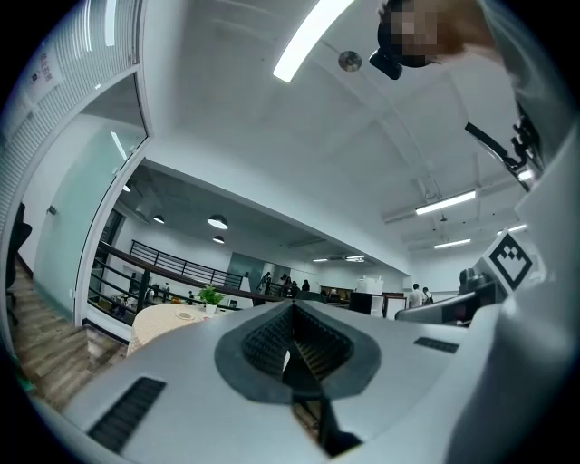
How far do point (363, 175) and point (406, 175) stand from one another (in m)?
0.995

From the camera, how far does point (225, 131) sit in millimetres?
1837

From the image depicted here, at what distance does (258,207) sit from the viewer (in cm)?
192.1

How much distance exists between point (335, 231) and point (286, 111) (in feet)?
7.821

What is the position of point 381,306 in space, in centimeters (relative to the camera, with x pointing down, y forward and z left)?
(108.4, 164.7, -133.6)

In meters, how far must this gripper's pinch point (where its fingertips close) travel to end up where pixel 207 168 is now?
2.073

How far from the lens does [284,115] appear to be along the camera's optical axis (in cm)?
202.9

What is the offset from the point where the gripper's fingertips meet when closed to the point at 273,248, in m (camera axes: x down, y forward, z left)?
(0.776, 7.011, 0.932)

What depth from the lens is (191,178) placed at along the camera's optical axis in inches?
58.08

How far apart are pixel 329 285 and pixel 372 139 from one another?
272.05 inches

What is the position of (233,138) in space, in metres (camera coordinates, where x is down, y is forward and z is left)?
(-1.565, 1.891, 0.945)

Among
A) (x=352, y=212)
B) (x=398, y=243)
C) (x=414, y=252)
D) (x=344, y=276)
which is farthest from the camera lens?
(x=344, y=276)

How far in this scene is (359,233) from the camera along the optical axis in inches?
115.66

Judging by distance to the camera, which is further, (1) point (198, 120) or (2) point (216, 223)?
(2) point (216, 223)

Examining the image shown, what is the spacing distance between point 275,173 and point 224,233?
5104mm

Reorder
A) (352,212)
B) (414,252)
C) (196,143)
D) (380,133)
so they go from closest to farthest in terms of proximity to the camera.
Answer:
(196,143)
(380,133)
(352,212)
(414,252)

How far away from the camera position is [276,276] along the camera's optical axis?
22.459 ft

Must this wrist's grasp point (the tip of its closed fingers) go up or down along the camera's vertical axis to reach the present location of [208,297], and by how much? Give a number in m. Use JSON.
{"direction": "down", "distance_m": 0.521}

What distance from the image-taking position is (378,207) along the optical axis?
141.52 inches

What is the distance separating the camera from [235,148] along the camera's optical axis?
1872mm

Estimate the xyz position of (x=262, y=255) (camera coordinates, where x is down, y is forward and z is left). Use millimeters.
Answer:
(1121, 6793, 1440)

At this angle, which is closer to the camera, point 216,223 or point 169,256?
point 216,223

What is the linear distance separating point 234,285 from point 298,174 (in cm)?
639.5

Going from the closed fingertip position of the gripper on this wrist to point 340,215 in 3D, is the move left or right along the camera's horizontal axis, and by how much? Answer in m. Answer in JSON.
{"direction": "right", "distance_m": 1.012}

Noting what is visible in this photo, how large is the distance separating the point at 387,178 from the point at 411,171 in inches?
23.00

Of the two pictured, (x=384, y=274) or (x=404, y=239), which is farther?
(x=384, y=274)

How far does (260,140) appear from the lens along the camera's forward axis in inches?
84.13
